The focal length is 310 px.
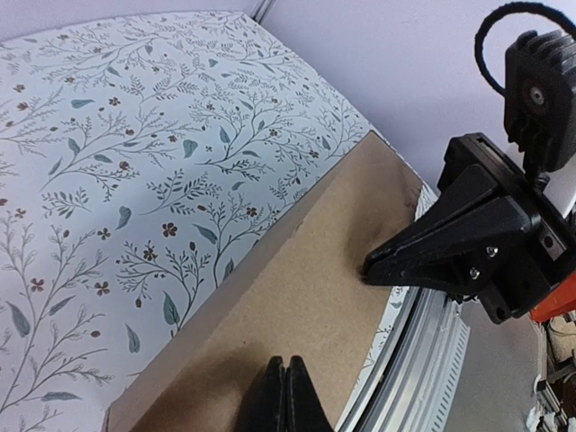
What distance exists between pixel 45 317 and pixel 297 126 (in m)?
0.454

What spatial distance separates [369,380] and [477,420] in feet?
0.885

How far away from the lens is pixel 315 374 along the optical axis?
101 mm

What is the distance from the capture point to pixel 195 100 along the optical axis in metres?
0.423

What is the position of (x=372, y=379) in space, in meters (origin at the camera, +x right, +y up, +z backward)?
(0.105, -0.201, -0.321)

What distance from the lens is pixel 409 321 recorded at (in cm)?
40.6

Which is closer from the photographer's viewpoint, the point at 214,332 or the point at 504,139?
the point at 214,332

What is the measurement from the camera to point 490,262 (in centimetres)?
13.2

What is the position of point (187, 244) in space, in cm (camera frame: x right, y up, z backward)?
(-10.0, -3.3, -30.3)

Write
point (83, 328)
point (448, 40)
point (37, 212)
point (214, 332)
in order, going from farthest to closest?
1. point (448, 40)
2. point (37, 212)
3. point (83, 328)
4. point (214, 332)

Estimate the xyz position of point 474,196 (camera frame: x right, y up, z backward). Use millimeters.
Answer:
(91, 7, -129)

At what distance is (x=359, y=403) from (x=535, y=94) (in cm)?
33.8

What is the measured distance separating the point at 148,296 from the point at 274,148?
285mm

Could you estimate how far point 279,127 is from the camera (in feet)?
1.597

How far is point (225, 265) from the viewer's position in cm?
31.3

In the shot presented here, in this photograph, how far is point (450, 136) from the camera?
2.049 ft

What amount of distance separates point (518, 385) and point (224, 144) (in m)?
0.773

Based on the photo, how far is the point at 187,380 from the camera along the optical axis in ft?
0.272

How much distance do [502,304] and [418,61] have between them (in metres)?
0.626

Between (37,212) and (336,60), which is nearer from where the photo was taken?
(37,212)

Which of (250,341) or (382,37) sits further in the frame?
(382,37)

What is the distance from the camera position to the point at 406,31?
0.575 m

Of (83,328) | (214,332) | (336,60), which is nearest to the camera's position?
(214,332)
